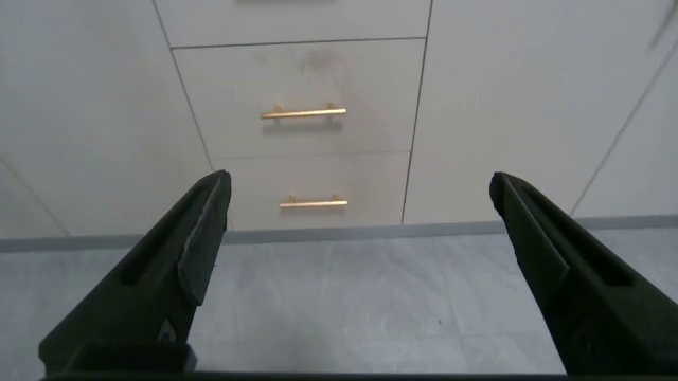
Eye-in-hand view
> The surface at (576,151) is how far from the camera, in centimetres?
71.7 centimetres
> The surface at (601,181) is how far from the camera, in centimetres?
78.3 centimetres
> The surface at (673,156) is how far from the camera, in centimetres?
72.8 centimetres
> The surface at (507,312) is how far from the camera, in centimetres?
79.2 centimetres
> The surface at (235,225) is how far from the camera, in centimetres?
85.7 centimetres
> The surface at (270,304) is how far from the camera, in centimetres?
83.6 centimetres
